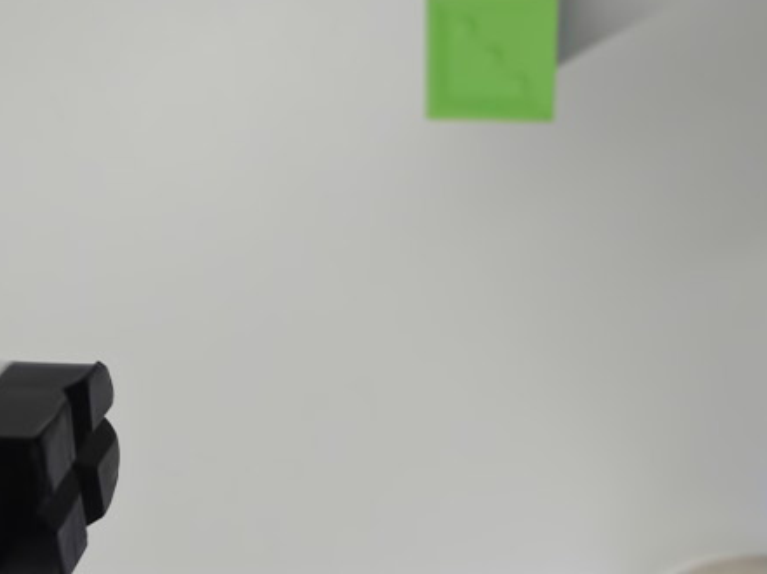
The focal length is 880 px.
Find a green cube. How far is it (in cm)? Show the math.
Location: (493, 25)
Edge pixels: (428, 49), (555, 49)
Size in pixels = 555 − 428 = 127 px
Real size ≈ 5.2 cm
Distance from the camera = focal length × real size ÷ size in pixels = 880 × 5.2 ÷ 127 = 36.0 cm
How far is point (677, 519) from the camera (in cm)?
54.6
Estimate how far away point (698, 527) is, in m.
0.548
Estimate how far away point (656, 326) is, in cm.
50.8
